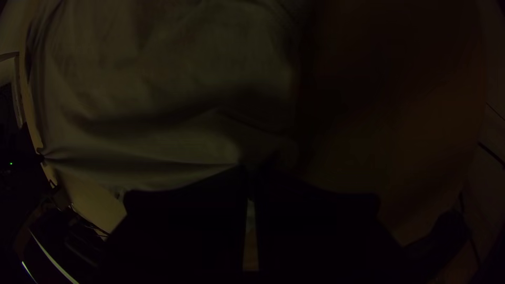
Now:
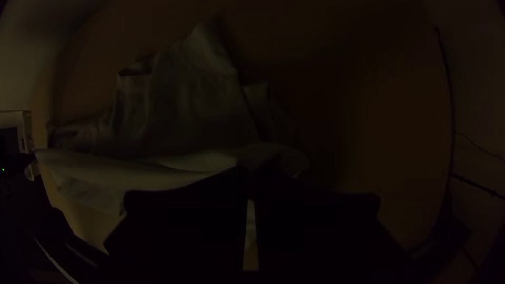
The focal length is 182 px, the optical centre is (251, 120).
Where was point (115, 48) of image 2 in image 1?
out of view
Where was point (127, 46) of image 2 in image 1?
out of view
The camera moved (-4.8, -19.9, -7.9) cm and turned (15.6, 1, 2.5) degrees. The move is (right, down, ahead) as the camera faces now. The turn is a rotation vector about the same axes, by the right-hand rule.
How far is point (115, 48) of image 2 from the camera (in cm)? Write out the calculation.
In image 1: out of view, so can't triangulate
Estimated depth: about 19.7 cm
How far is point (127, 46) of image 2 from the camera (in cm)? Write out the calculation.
In image 1: out of view, so can't triangulate
Estimated depth: about 19.5 cm
